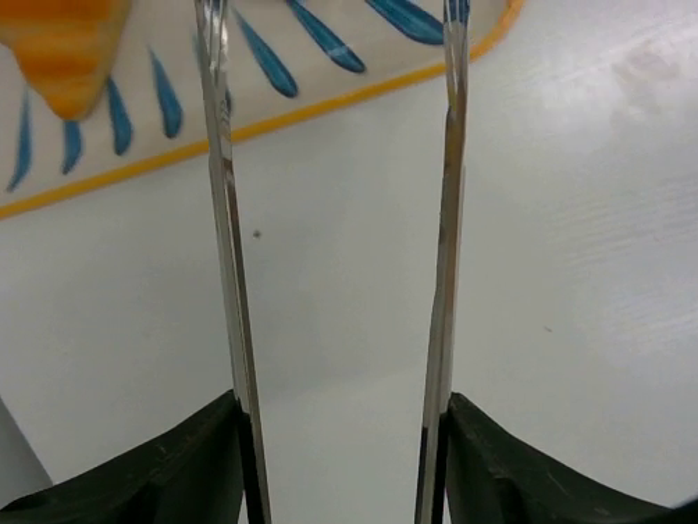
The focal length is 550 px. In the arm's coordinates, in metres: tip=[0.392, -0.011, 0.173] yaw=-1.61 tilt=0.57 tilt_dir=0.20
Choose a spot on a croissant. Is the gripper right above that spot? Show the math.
Croissant: at (63, 42)
Going straight down, the gripper lands at: (398, 275)
Error right in the picture ~ -0.162 m
Error up in the picture ~ 0.117 m
Picture right, in the arm's axes = (cos(yaw), sin(yaw)) = (cos(-1.61), sin(-1.61)) = (-0.039, -0.999)
Picture up, in the arm's axes = (-sin(yaw), cos(yaw)) = (0.999, -0.039)
Move = error right * picture right + error up * picture up = -0.162 * (-0.039, -0.999) + 0.117 * (0.999, -0.039) = (0.123, 0.157) m
Goal = tip + move = (0.392, -0.011) + (0.123, 0.157) = (0.515, 0.146) m
Distance to move = sqrt(0.123**2 + 0.157**2) = 0.199 m
Lined up (within 0.02 m)? 0.199 >= 0.02, so no
